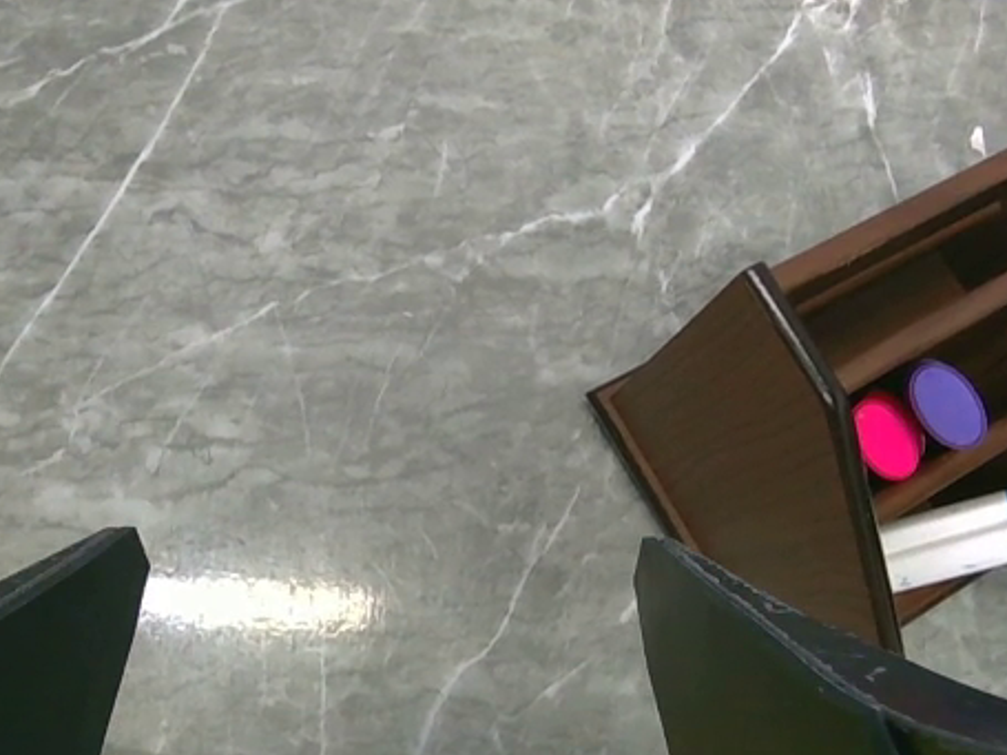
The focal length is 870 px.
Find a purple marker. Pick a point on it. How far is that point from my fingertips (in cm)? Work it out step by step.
Where the fingertips would meet: at (387, 554), depth ≈ 14.9 cm
Purple marker: at (943, 399), depth ≈ 24.0 cm
Ahead = object depth - fingertip depth = 24.0 - 14.9 = 9.1 cm
Right of the fingertips ≈ 15.2 cm
Down from the fingertips ≈ -3.2 cm
Distance = √(ahead² + right² + down²) = √(9.1² + 15.2² + (-3.2)²) = 18.0 cm
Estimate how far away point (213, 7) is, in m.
0.405
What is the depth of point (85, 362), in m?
0.357
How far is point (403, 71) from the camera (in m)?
0.407
